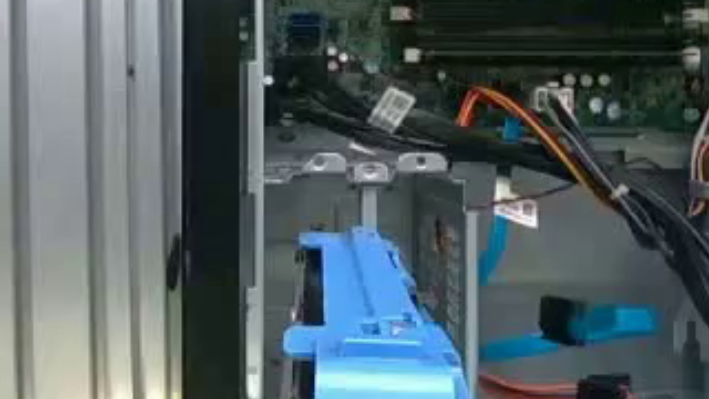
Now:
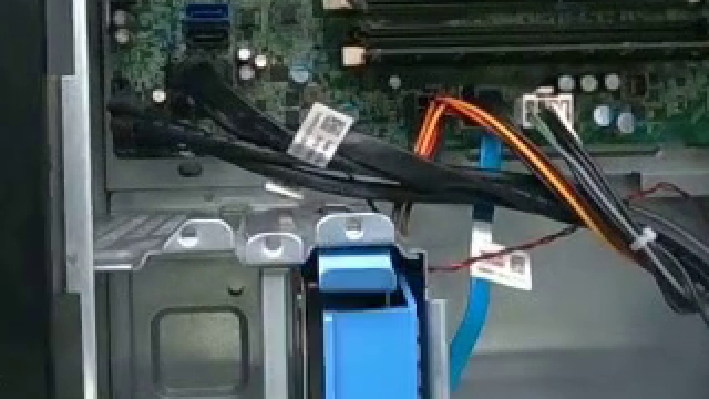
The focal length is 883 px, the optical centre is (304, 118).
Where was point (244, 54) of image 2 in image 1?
[332, 51]
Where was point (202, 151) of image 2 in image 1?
[304, 119]
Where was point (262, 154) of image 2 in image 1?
[348, 122]
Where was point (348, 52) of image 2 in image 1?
[409, 52]
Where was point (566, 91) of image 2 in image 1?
[568, 86]
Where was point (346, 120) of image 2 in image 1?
[410, 100]
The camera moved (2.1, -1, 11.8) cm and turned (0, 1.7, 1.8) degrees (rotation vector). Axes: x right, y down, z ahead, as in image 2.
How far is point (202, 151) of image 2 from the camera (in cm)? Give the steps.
In image 1: (304, 119)
Lens distortion: small
Corrected for the turn = (304, 119) rotated by (0, -1.7, -1.8) degrees = (278, 119)
Disparity in x = 278 - 202 = 76 px
Pixels from centre = 278 - 304 = -26 px
Depth = (focal length × move right - pixels from centre × move ahead) / disparity = (883 × 2.1 - (-26) × 11.8) / 76 = (1854.3 - (-306.8)) / 76 = 2161.1 / 76 = 28.4 cm
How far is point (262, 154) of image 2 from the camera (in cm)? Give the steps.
In image 1: (348, 122)
Lens distortion: small
Corrected for the turn = (348, 122) rotated by (0, -1.7, -1.8) degrees = (322, 121)
Disparity in x = 322 - 262 = 60 px
Pixels from centre = 322 - 304 = 18 px
Depth = (focal length × move right - pixels from centre × move ahead) / disparity = (883 × 2.1 - 18 × 11.8) / 60 = (1854.3 - 212.4) / 60 = 1641.9 / 60 = 27.4 cm
